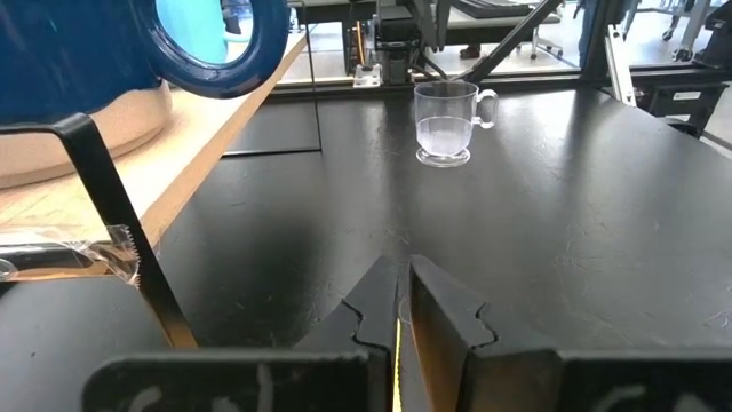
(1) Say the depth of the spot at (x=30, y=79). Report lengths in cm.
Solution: About 11.9 centimeters
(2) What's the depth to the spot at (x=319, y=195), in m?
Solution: About 0.403 meters
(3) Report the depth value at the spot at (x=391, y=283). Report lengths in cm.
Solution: About 8.4 centimeters
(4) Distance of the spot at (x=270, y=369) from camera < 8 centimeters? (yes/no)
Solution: Yes
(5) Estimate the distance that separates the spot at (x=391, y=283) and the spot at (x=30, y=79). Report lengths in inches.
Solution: About 5.3 inches
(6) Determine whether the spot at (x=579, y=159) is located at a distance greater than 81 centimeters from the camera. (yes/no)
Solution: No
